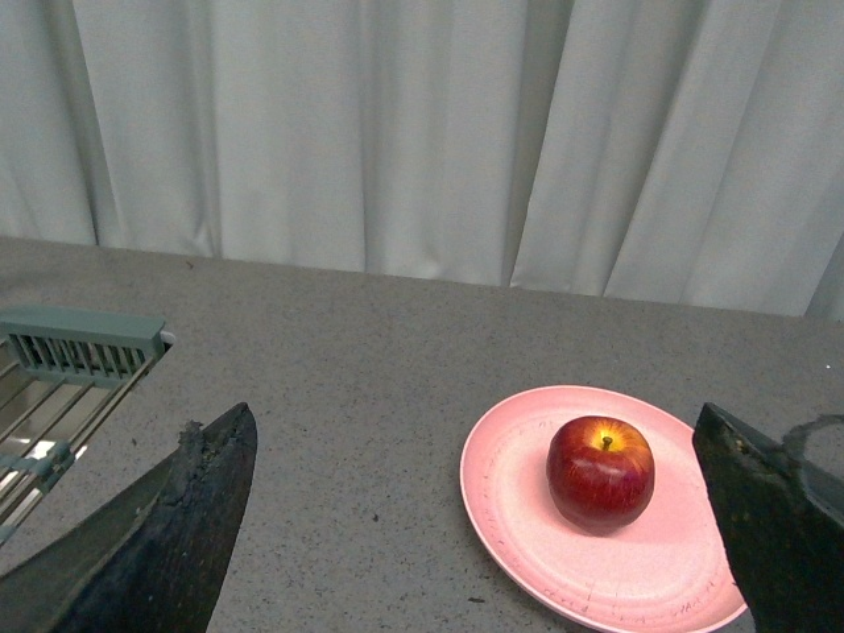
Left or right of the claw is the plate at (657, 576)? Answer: Right.
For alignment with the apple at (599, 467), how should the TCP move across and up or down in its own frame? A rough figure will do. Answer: Right: 11 cm / down: 20 cm.
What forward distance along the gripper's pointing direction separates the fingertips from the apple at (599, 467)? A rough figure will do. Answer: ~19 cm.
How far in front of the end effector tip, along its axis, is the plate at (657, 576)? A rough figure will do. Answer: ~15 cm.
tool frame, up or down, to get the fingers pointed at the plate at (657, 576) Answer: Down.
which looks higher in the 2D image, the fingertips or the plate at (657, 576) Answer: The fingertips.
